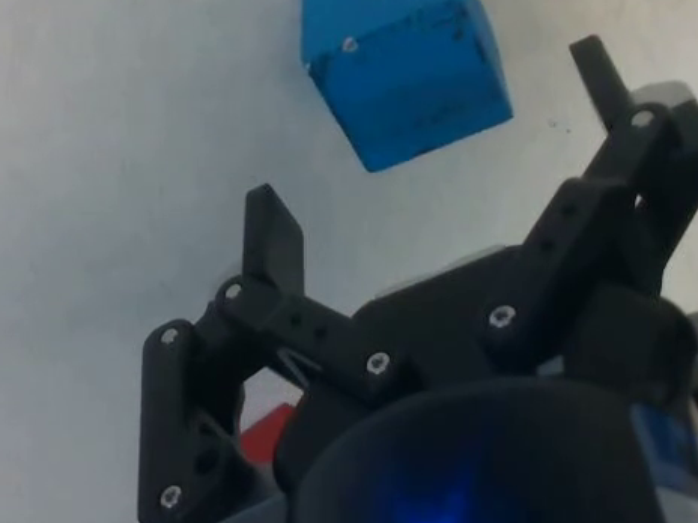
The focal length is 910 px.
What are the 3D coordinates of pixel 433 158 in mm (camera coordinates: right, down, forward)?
(33, -40, 358)

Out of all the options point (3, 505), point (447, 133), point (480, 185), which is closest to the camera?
point (447, 133)

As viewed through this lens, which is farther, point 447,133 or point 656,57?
point 656,57

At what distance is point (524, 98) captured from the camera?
0.340m

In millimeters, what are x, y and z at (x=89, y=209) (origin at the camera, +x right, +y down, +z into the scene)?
(-106, -21, 370)

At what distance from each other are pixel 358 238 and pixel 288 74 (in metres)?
0.086

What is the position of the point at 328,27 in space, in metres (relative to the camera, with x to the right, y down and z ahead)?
(-0.006, -0.069, 0.271)

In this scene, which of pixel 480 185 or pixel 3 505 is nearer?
pixel 480 185

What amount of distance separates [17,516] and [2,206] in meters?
0.249

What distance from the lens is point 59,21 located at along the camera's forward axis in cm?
31.0

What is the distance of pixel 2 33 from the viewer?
313mm

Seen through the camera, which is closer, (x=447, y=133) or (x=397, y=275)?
(x=447, y=133)

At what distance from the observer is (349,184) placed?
14.37 inches

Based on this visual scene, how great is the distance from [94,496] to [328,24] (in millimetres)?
355

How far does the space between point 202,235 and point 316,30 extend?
134 mm

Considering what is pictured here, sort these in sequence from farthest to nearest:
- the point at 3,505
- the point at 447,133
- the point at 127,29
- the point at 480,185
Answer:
the point at 3,505, the point at 480,185, the point at 127,29, the point at 447,133

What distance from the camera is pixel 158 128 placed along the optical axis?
0.343 meters

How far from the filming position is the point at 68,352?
1.423ft

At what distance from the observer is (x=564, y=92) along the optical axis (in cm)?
33.8

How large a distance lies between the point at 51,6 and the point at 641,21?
20.0 centimetres

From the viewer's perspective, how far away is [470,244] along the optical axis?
1.283 ft

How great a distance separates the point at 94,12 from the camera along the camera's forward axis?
0.309 metres

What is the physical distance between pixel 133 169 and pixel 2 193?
5.5cm
